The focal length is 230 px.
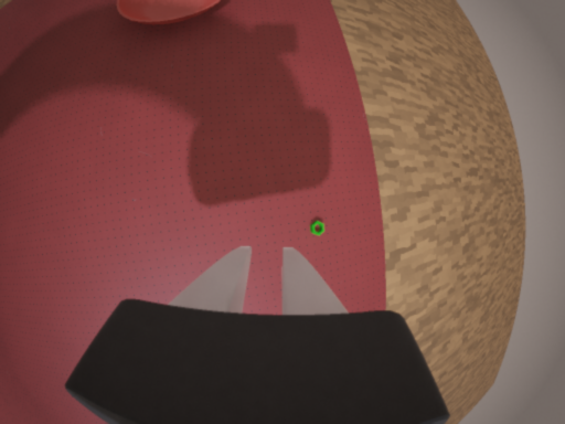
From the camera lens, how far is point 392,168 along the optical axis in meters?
1.27

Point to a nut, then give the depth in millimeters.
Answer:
(320,230), 234 millimeters

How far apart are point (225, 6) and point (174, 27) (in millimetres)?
75

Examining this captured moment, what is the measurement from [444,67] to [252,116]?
2.52 metres

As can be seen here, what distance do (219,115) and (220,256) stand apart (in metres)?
0.14

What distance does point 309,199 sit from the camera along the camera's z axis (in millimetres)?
235

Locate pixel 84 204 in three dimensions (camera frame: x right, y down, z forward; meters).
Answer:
(-0.198, -0.007, 0.168)

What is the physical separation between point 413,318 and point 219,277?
67.46 inches

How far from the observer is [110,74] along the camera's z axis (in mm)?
173

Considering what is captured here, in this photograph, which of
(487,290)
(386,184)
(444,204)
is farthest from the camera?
(487,290)

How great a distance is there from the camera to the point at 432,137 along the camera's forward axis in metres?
1.41

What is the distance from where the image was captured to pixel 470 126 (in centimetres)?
163.4

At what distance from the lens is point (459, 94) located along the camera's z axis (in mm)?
1615

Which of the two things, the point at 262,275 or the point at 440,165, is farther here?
the point at 440,165

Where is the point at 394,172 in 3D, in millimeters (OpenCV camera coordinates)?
(684, -239, 1270)

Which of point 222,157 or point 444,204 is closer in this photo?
point 222,157

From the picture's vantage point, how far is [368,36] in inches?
50.24

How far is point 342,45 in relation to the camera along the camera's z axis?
0.26 meters
